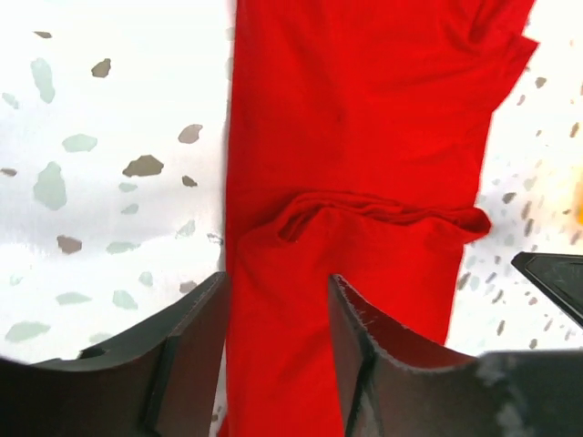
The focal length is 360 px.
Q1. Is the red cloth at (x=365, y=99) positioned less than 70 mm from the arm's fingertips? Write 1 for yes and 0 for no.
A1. 0

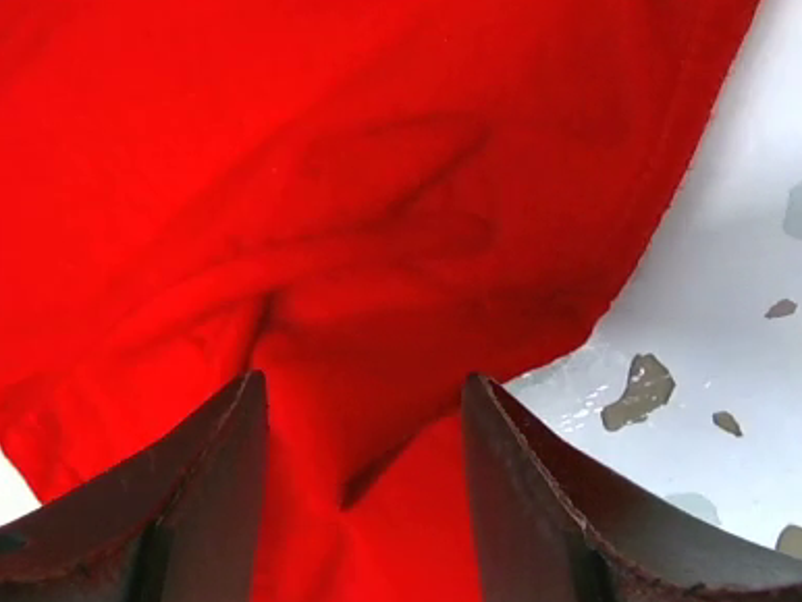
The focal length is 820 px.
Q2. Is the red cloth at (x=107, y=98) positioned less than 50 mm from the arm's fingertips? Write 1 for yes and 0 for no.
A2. 0

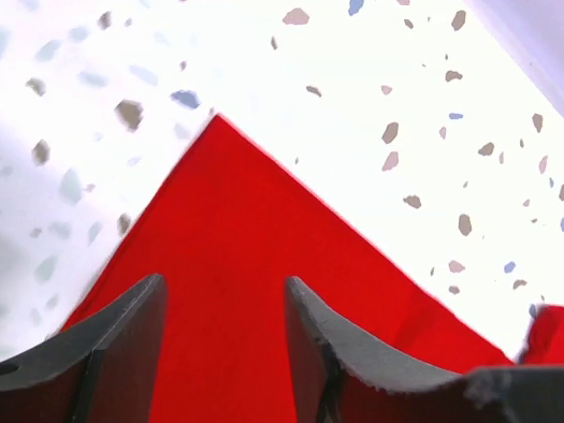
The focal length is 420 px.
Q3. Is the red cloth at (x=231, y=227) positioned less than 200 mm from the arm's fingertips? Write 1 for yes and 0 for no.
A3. 1

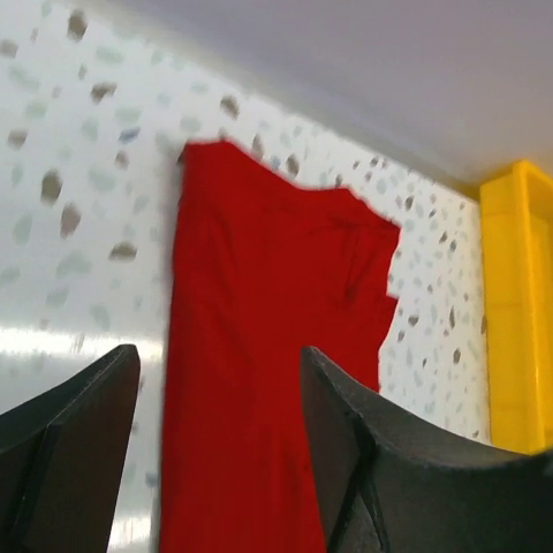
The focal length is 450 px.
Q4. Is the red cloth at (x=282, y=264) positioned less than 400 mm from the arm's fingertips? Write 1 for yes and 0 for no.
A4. 1

